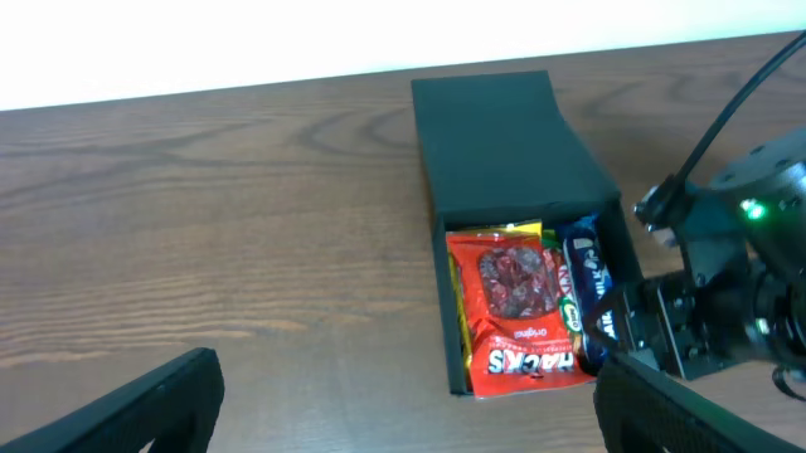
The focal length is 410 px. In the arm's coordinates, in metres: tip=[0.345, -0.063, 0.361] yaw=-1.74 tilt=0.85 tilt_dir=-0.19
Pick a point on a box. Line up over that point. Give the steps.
Box: pixel (513, 170)
Where the gripper would land: (397, 391)
Gap right in the image ≈ 0.129 m
Gap up in the image ≈ 0.235 m
Image right, in the arm's axes = (cos(yaw), sin(yaw)) = (cos(-1.74), sin(-1.74)) = (-0.168, -0.986)
Image up, in the arm's axes = (-sin(yaw), cos(yaw)) = (0.986, -0.168)
Move = gap right · image right + gap up · image up = 0.129 · (-0.168, -0.986) + 0.235 · (0.986, -0.168) = (0.210, -0.167) m
Goal = tip + move = (0.345, -0.063) + (0.210, -0.167) = (0.555, -0.230) m
Length of the move = √(0.210² + (-0.167)²) = 0.268 m
Lined up already (within 0.02 m)? 0.268 ≥ 0.02, so no
